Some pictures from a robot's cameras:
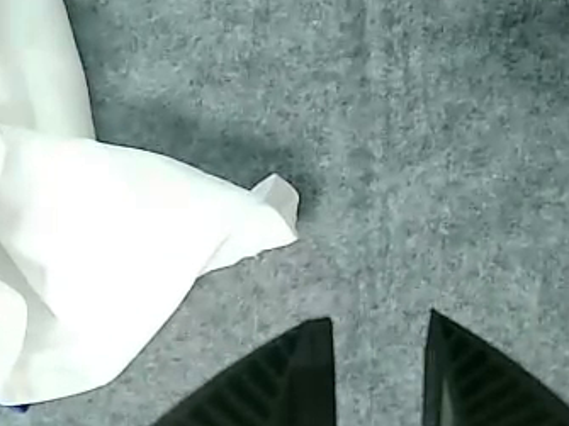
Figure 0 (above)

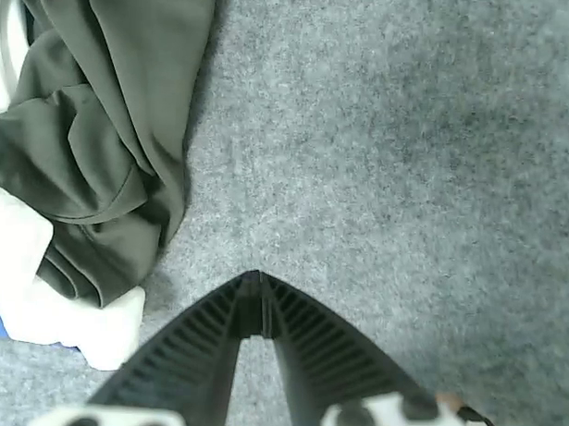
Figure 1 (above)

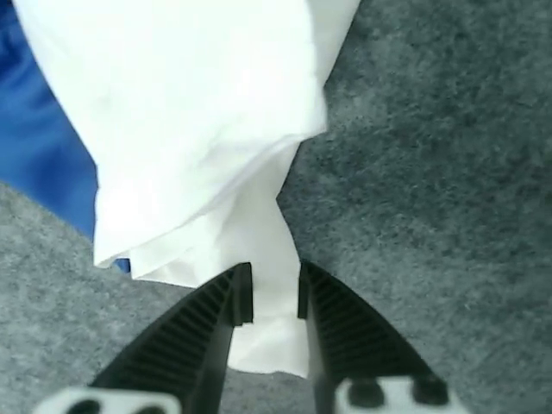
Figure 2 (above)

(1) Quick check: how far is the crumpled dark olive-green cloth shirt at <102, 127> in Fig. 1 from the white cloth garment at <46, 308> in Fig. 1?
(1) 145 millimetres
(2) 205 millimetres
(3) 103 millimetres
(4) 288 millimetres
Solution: 3
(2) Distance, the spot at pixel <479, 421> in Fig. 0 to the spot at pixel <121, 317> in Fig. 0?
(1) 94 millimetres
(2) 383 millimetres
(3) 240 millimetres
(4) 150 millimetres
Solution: 4
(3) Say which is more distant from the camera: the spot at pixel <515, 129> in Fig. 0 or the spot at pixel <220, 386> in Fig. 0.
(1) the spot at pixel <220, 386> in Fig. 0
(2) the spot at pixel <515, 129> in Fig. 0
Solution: 2
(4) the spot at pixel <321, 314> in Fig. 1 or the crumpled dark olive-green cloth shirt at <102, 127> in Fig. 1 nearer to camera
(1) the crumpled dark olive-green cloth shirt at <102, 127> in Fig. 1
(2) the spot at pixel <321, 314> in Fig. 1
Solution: 2
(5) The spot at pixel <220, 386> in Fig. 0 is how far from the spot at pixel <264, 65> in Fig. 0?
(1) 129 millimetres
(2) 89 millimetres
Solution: 1
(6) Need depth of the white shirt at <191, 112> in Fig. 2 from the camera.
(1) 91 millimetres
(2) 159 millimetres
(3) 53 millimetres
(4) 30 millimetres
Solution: 1
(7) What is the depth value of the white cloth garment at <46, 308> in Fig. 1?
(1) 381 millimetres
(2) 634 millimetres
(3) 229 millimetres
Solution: 3
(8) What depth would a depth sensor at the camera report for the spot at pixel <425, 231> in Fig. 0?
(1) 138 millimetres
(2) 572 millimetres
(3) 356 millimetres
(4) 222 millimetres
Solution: 4
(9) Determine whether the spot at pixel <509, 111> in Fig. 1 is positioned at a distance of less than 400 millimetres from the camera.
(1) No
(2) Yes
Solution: 2
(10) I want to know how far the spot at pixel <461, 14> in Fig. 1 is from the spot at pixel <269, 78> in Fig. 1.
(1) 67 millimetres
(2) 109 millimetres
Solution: 2
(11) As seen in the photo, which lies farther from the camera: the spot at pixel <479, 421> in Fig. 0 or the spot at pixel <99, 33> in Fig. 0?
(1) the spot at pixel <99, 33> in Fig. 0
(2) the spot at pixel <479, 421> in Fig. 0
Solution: 1
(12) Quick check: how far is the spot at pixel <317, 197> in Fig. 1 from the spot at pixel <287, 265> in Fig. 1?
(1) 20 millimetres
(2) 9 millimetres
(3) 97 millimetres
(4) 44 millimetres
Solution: 4
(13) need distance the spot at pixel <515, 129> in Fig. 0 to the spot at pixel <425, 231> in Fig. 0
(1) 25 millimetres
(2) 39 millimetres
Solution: 2
